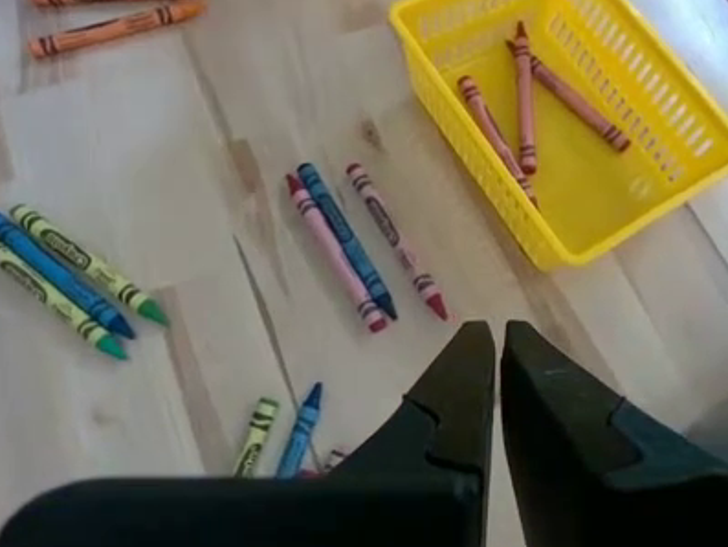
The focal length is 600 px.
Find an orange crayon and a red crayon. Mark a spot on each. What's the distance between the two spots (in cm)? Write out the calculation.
Orange crayon: pixel (99, 32), depth ~ 31.9 cm
Red crayon: pixel (472, 87), depth ~ 32.7 cm
Difference across the image ~ 20.2 cm
Depth difference = 32.7 - 31.9 = 0.8 cm
Straight-line distance = sqrt(difference across the image**2 + depth difference**2) = sqrt(20.2**2 + 0.8**2) = 20.2 cm
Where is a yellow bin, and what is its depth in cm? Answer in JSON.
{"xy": [606, 191], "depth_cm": 32.1}
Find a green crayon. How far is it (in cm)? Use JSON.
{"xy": [83, 259], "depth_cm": 27.3}
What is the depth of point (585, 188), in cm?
32.0
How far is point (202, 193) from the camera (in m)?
0.30
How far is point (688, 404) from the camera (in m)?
0.29
